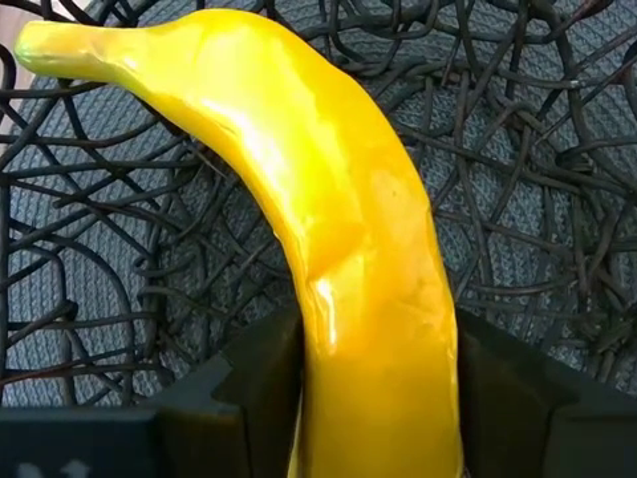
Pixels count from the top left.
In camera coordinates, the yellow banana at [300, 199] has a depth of 8.4 cm.
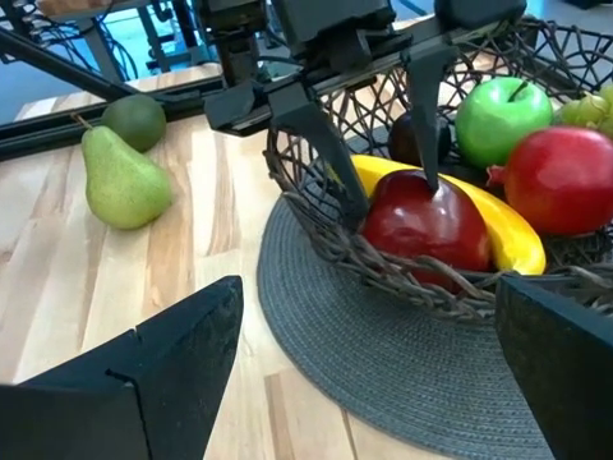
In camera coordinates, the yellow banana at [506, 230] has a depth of 25.1 cm.
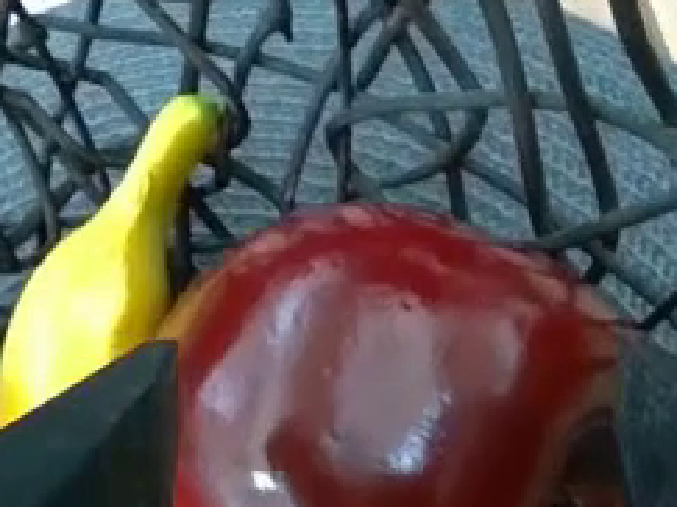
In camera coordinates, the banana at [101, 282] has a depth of 14.7 cm.
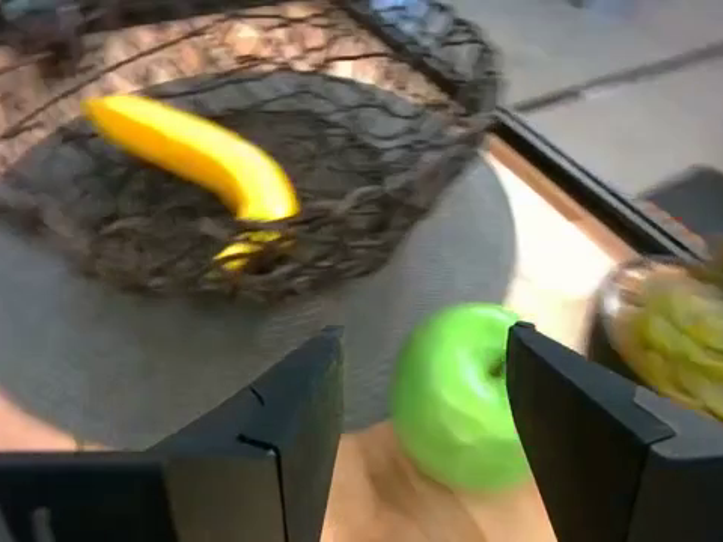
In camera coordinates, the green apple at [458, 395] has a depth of 19.3 cm.
